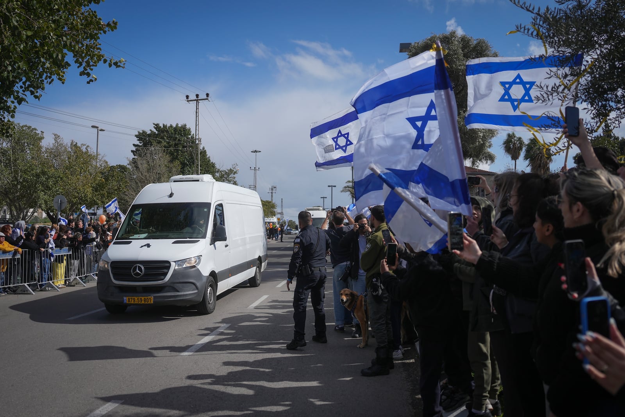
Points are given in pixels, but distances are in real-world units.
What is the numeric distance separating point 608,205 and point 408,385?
12.4 ft

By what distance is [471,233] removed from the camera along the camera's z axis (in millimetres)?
3879

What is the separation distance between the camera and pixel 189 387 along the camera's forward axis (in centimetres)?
516

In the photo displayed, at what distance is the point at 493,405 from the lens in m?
4.26

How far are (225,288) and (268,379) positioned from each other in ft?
16.5

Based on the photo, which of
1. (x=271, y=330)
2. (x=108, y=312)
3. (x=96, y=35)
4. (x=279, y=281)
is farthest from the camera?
(x=279, y=281)

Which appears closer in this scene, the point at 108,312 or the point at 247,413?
the point at 247,413

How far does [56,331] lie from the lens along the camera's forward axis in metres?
7.95

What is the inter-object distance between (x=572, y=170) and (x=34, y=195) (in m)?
44.3

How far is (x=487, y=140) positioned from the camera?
22156mm

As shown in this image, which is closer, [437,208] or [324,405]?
[437,208]

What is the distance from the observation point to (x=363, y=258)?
5820 millimetres

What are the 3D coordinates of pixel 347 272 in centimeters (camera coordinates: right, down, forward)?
(58, 106, 755)

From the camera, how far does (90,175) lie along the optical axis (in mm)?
43438

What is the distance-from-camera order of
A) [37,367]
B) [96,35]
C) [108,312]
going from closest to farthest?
[37,367]
[108,312]
[96,35]

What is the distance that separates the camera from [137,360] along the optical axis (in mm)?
6191

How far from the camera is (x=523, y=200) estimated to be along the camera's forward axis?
3.25 m

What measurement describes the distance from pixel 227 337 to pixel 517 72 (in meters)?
5.71

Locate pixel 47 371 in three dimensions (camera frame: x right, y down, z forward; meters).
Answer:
(-3.31, 2.04, 5.73)

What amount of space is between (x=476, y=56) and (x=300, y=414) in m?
20.3

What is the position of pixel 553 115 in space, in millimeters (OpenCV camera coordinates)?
(2347, -910, 4465)

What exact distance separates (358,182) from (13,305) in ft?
32.1

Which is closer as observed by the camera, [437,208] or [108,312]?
[437,208]
